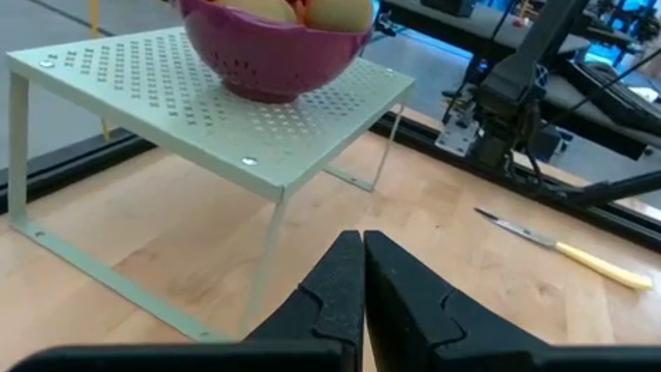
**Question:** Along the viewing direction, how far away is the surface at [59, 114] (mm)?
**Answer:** 2148 mm.

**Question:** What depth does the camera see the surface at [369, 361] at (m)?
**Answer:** 0.358 m.

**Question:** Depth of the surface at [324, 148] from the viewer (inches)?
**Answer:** 12.1 in.

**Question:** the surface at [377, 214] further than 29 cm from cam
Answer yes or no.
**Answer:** Yes.

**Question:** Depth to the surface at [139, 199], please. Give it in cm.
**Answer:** 44.9 cm.

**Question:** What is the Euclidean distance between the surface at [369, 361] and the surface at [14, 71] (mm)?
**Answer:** 334 mm.

